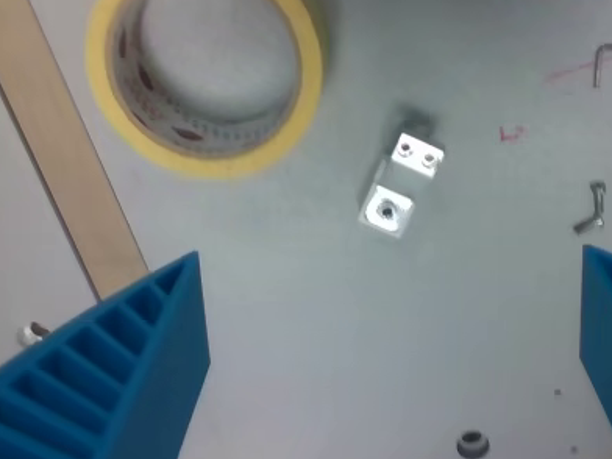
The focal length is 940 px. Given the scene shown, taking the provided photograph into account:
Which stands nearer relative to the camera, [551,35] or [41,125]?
[551,35]

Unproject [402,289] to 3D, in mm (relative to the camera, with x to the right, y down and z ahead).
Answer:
(50, 31, 489)

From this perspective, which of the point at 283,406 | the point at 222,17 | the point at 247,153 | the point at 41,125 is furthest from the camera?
the point at 283,406

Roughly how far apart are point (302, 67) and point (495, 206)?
132 millimetres

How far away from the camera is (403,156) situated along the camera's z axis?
43.2 cm

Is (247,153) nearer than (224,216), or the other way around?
(247,153)

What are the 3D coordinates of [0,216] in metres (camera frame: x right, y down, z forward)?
(-0.152, -0.007, 0.493)

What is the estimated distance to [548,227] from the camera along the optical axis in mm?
470

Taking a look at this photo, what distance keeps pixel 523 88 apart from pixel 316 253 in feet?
0.437

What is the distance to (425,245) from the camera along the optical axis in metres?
0.479

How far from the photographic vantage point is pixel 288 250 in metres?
0.486

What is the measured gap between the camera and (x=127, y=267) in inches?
19.59

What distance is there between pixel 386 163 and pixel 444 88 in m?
0.046

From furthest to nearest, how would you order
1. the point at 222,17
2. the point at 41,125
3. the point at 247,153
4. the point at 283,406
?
the point at 283,406
the point at 41,125
the point at 222,17
the point at 247,153

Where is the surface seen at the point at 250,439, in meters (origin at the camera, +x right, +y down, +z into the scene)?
(-0.030, 0.116, 0.530)

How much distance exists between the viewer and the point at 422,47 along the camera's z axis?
44.2 cm

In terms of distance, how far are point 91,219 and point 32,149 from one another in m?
0.044

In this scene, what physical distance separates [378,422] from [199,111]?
19.5 centimetres

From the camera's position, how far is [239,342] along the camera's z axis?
508 mm

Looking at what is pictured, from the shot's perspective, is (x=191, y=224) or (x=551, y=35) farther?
(x=191, y=224)

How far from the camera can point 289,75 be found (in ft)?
1.480

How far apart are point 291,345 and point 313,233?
6.6 centimetres

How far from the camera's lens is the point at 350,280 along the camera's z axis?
49.0 centimetres
